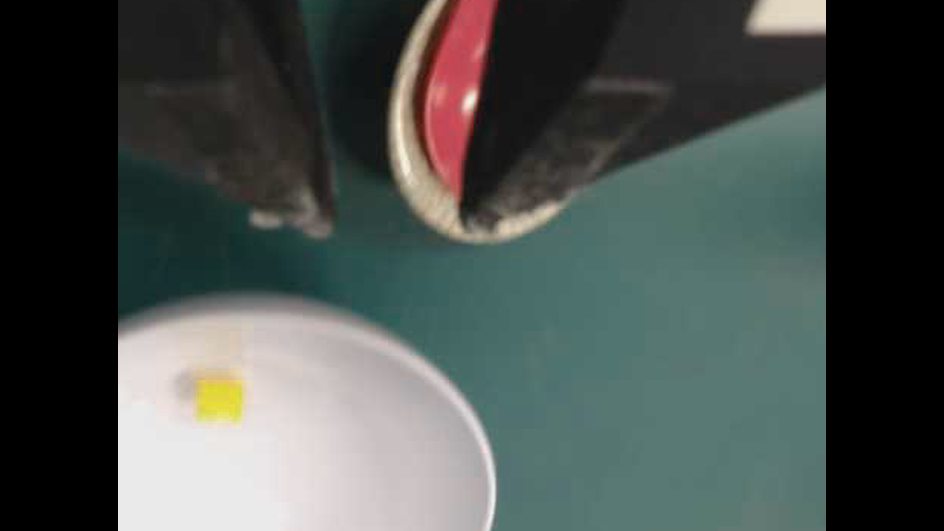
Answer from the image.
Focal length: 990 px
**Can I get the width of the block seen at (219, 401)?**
1.6 cm

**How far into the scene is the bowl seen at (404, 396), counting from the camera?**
32.4 cm

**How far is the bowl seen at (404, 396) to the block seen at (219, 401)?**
6.1 cm

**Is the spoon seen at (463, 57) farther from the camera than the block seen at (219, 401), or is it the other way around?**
the block

